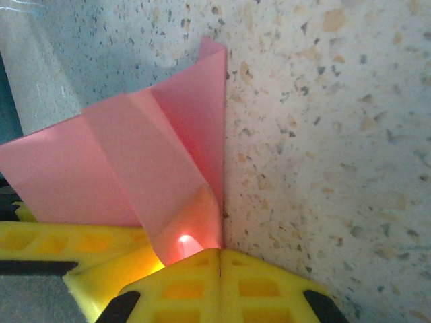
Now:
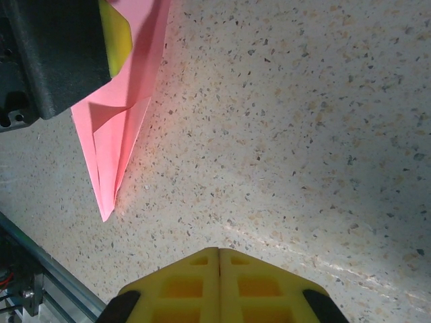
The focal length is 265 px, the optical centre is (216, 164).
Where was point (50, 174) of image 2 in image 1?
hidden
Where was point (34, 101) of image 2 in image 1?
moved
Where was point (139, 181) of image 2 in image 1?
hidden
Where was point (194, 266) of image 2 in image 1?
on the gripper
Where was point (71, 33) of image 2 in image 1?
out of view
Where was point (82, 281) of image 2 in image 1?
out of view
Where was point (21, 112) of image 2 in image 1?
moved
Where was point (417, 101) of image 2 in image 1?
out of view
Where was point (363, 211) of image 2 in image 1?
out of view
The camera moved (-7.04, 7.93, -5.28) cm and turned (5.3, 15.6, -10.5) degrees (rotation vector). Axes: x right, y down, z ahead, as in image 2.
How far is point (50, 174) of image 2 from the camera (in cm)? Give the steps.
Match in image 1: hidden, so can't triangulate
Estimated depth ~ 31.0 cm
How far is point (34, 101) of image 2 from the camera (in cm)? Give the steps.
Match in image 1: it moved, so can't triangulate
Estimated depth ~ 11.8 cm
